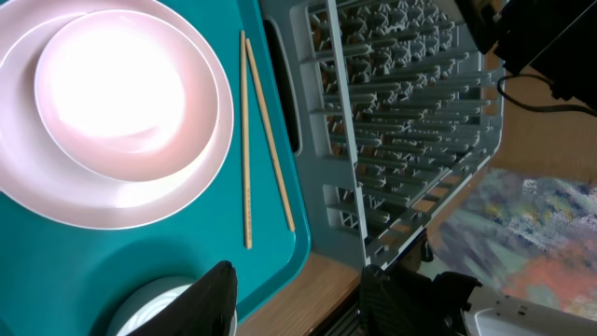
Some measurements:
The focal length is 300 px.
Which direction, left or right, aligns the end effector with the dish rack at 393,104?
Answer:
right
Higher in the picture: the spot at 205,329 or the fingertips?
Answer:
the fingertips
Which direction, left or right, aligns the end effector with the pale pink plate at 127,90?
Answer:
left
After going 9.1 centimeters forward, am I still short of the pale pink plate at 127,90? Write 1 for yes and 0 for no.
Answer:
1
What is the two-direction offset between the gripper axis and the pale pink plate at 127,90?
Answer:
left by 5.5 inches; up by 0.9 inches
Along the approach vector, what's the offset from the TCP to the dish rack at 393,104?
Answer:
16.3 inches
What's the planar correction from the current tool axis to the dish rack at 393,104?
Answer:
right by 5.9 inches; down by 1.9 inches
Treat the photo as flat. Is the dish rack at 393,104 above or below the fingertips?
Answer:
above
